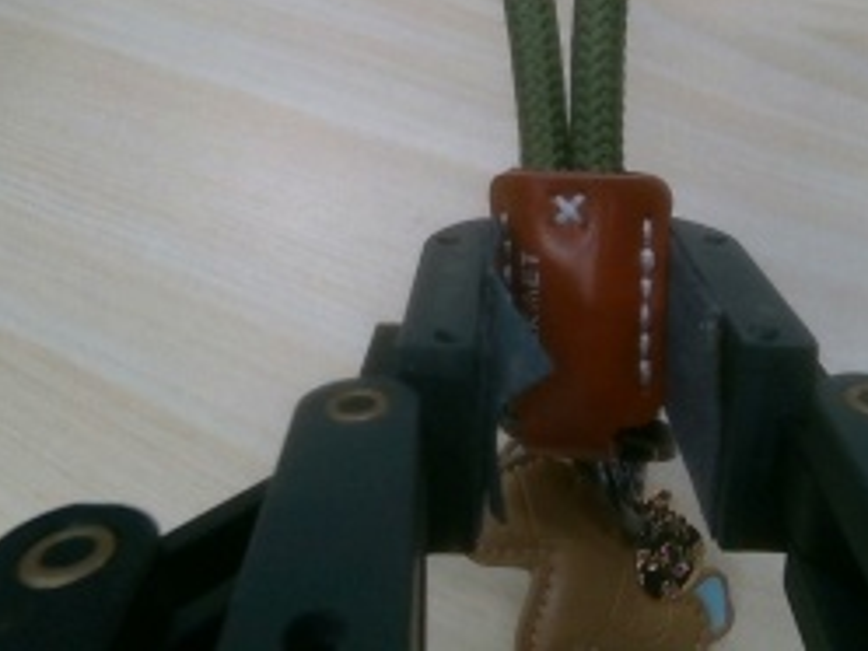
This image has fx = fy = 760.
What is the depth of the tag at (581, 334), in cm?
9.1
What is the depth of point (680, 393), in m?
0.088
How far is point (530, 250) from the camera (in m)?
0.092
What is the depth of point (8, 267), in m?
0.198
